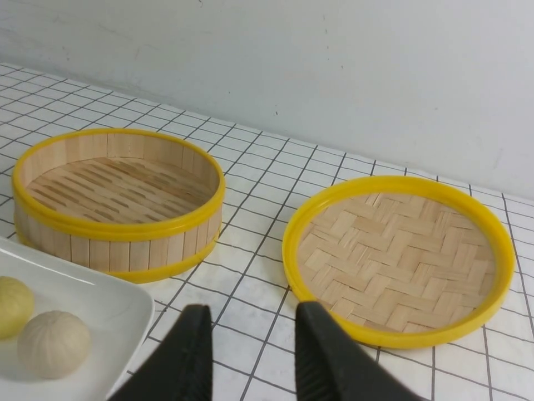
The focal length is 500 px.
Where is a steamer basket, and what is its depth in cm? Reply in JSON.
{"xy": [119, 188], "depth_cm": 59.6}
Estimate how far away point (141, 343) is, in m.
0.400
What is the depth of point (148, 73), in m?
0.911
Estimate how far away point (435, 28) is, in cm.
70.2
